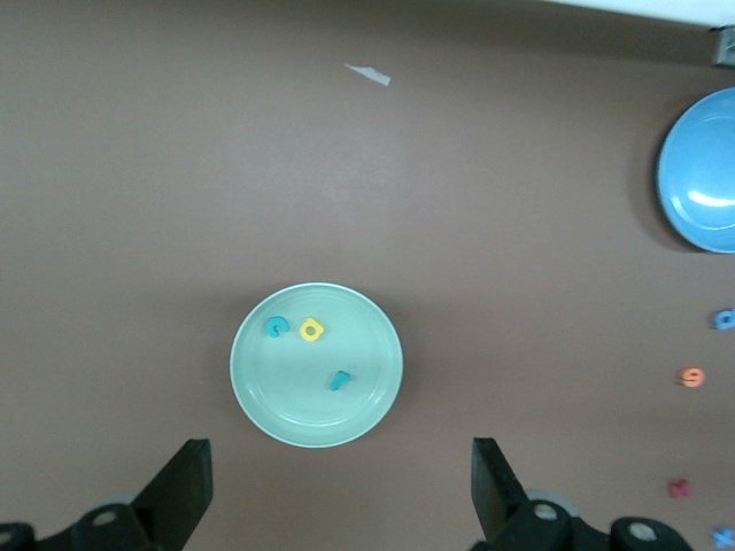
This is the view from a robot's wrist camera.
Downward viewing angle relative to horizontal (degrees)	83
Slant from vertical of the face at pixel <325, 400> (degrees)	88
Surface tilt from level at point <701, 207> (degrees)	2
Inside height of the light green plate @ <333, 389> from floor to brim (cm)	2.2
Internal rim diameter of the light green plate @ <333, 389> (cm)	18.6
